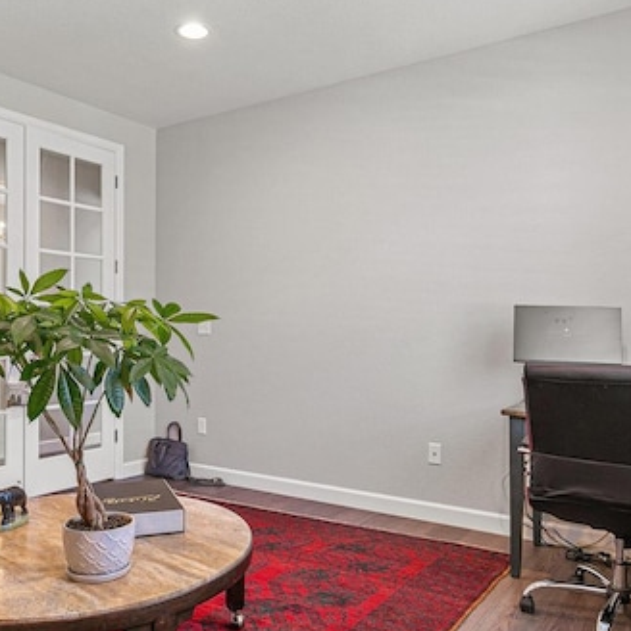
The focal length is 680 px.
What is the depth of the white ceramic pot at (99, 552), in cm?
167.7
